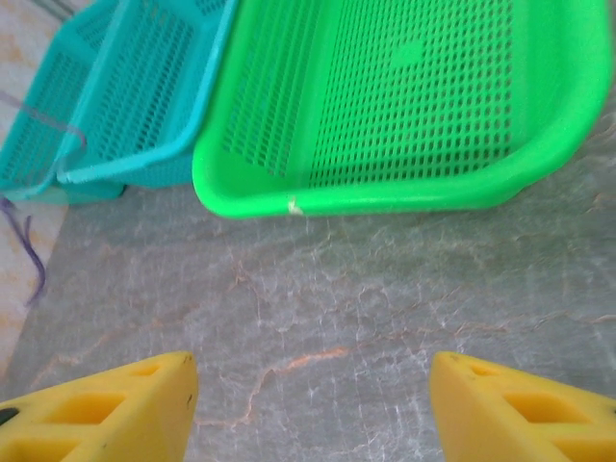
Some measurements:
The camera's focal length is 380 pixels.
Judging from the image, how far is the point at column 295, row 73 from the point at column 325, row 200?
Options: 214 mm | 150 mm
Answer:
214 mm
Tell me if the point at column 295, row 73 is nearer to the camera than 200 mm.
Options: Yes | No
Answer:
No
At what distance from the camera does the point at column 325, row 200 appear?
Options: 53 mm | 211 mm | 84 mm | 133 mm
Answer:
211 mm
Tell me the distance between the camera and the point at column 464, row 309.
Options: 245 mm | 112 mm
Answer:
245 mm
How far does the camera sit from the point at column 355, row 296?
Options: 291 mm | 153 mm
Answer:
291 mm
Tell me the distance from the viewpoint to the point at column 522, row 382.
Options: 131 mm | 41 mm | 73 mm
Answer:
73 mm
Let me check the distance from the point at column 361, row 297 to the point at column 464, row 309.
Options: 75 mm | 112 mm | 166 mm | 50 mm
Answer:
75 mm
